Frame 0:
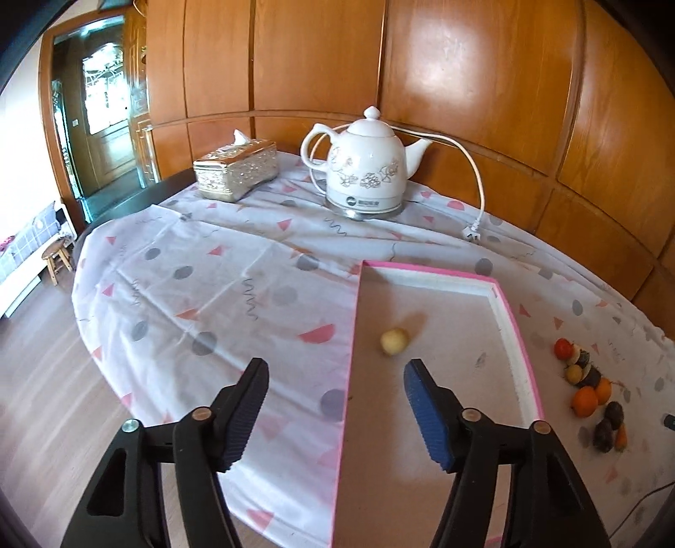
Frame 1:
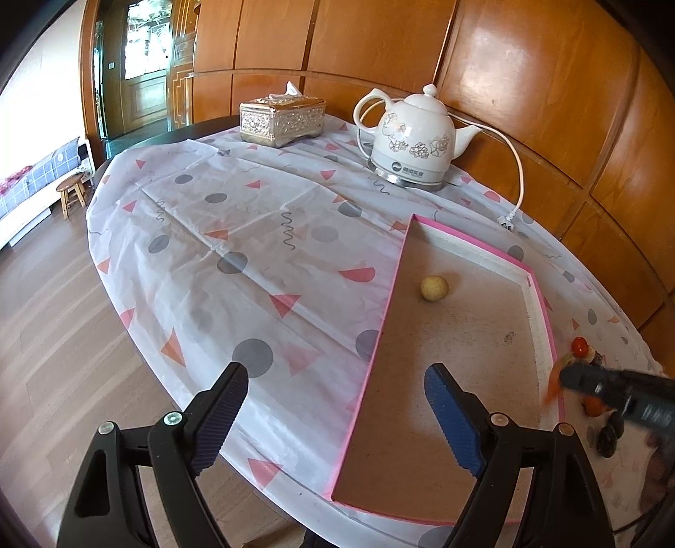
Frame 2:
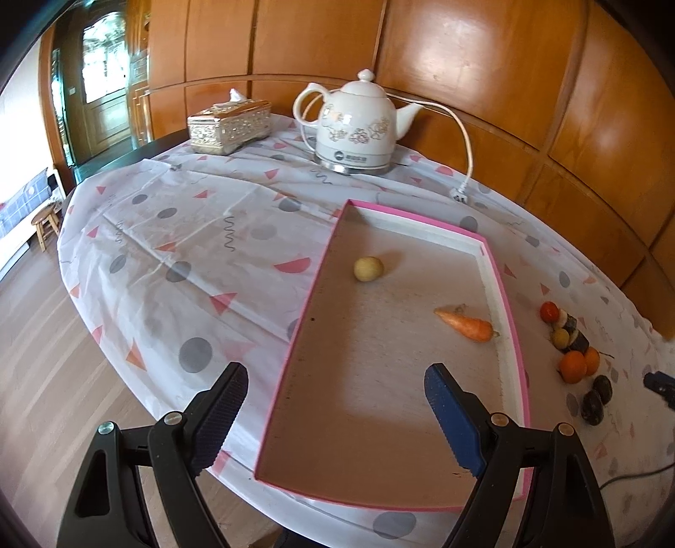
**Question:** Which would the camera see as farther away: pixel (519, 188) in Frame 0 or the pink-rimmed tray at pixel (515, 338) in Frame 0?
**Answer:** pixel (519, 188) in Frame 0

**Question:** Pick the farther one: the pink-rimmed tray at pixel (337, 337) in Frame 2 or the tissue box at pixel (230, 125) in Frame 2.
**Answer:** the tissue box

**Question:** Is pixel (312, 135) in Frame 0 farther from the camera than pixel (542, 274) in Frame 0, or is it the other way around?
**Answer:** pixel (312, 135) in Frame 0

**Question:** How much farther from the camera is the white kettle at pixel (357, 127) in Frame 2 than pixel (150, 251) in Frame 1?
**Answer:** 5.2 inches

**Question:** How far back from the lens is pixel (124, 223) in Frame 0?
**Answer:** about 16.2 inches

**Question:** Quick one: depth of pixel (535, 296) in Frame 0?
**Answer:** about 13.1 inches

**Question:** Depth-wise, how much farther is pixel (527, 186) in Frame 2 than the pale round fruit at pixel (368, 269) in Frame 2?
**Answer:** about 6.3 inches

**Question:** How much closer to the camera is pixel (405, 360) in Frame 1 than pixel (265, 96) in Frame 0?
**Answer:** 13.2 inches

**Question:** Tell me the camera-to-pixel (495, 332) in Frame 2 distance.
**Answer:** about 8.7 inches

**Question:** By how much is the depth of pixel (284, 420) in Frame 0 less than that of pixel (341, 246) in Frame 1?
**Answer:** 3.2 inches

